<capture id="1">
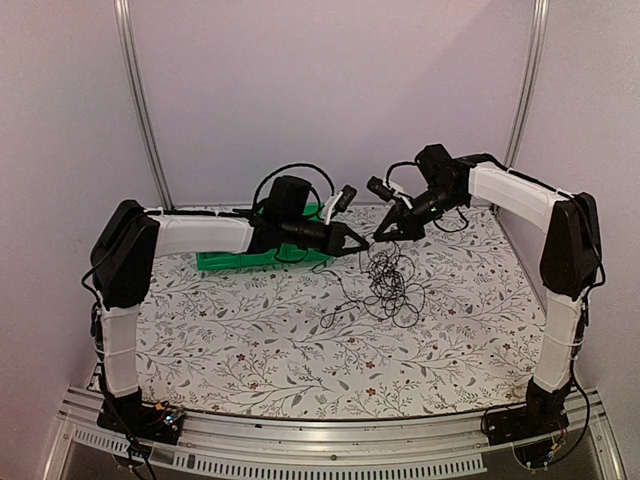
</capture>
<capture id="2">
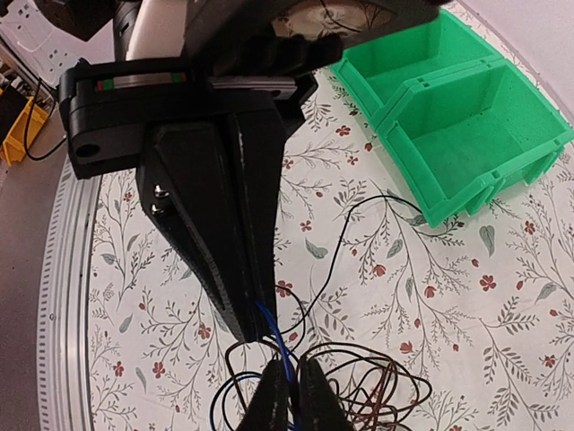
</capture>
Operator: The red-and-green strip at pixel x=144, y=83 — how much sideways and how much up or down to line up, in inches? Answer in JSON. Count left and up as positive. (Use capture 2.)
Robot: {"left_in": 1.8, "up_in": 3.5}
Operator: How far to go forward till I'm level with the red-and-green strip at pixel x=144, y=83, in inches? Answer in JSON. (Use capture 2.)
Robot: {"result_in": 1.3}
